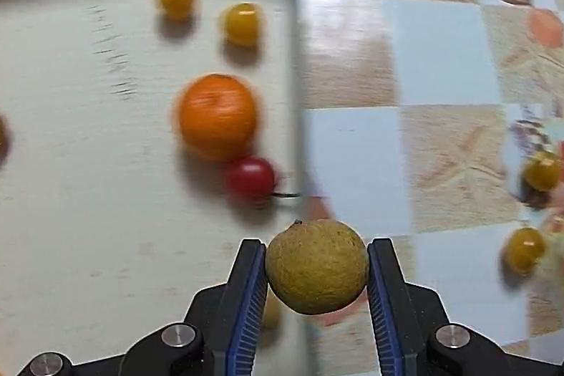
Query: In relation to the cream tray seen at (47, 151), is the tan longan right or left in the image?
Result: right
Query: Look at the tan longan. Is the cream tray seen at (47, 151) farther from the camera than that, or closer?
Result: farther
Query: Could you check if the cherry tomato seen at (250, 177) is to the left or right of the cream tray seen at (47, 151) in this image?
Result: right
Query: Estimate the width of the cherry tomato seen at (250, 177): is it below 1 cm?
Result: no
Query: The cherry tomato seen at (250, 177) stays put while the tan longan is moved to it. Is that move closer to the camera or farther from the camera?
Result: farther
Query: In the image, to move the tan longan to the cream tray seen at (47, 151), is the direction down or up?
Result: up
